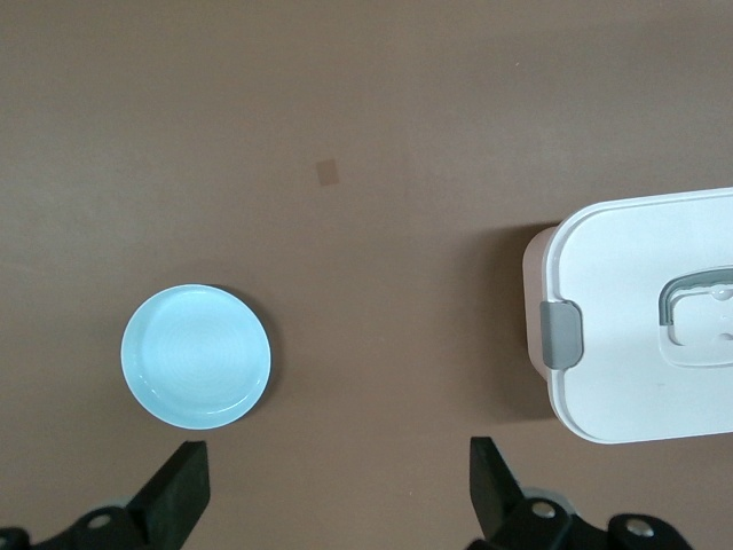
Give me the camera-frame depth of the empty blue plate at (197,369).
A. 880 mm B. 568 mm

B

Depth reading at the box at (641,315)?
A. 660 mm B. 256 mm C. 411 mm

C

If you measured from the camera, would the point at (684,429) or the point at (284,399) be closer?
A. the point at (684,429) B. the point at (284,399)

A

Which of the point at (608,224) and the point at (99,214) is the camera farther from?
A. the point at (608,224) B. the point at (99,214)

B

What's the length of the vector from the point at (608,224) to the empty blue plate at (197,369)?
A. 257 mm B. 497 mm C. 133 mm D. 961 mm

B

